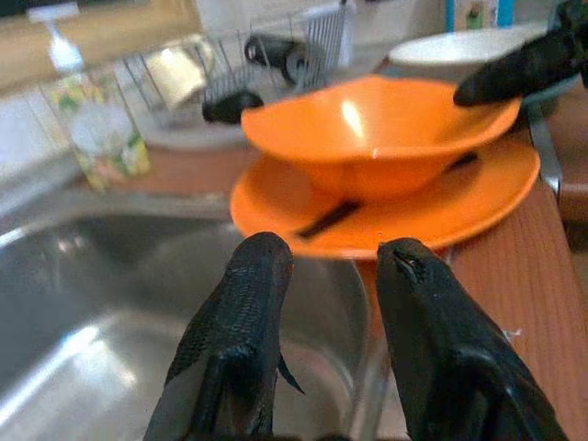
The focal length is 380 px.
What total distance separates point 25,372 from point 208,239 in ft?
0.79

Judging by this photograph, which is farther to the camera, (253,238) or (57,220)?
(57,220)

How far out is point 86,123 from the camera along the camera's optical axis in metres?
0.39

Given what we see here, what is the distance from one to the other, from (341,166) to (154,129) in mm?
397

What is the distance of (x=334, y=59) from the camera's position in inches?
25.07

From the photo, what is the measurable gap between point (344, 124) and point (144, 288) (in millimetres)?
281

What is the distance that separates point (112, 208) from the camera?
37.3 cm

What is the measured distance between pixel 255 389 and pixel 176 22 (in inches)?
29.54

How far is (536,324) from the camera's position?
178 mm

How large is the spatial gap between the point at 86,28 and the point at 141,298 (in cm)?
40.3

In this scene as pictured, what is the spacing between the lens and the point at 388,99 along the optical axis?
0.35 metres

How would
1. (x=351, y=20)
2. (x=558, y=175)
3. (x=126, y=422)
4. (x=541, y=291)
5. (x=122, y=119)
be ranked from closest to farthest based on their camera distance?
(x=541, y=291) → (x=558, y=175) → (x=126, y=422) → (x=122, y=119) → (x=351, y=20)

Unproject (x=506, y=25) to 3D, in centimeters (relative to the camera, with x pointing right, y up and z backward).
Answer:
(33.2, 31.2, -58.2)

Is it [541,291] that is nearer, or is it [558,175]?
[541,291]

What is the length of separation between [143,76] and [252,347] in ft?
1.87

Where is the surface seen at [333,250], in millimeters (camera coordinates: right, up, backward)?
(21, -16, -211)

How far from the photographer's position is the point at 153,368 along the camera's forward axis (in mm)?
393

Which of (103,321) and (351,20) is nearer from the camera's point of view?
(103,321)

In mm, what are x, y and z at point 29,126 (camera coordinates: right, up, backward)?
(-331, 119, -454)

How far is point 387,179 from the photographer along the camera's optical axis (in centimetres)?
22.5

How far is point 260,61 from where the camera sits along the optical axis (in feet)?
2.08

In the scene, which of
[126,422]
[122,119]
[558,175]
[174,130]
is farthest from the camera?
[174,130]

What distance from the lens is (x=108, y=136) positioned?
1.336 ft
